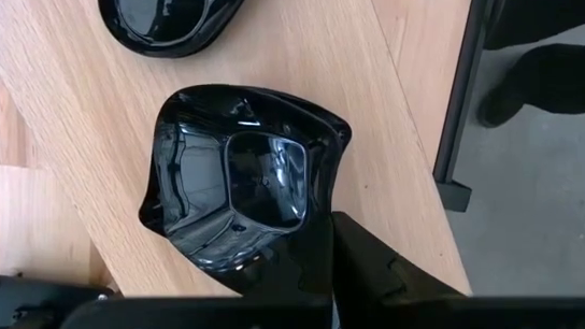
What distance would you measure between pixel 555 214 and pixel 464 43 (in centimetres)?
93.0

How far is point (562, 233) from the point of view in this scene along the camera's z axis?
100.0cm

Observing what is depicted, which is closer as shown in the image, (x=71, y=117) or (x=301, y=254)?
(x=301, y=254)

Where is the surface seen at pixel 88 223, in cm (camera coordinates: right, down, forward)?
(-11.5, 3.3, 19.8)

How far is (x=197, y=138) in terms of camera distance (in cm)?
14.1

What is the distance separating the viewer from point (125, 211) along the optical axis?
0.196m

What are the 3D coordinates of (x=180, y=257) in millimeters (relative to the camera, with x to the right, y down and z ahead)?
(-64, 53, 200)

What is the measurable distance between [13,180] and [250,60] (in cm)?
31.0

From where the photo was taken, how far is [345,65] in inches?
7.15

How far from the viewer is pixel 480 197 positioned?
0.948m

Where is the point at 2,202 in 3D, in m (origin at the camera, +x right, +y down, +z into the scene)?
(-0.290, 0.038, 0.350)

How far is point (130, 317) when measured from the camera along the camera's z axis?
0.034 meters

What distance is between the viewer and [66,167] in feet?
0.631

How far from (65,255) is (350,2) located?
367 mm

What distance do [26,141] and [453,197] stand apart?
0.424 m

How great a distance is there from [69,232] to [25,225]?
0.145ft

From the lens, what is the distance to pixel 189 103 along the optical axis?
0.142 meters

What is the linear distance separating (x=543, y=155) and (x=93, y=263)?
107.3 centimetres

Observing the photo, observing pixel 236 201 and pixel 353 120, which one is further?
pixel 353 120

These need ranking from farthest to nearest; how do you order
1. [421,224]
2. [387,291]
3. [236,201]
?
[421,224]
[236,201]
[387,291]

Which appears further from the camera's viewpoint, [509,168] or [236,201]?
[509,168]

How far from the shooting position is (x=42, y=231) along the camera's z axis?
35.6 centimetres

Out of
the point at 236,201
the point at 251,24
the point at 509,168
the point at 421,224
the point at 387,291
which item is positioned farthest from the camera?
the point at 509,168
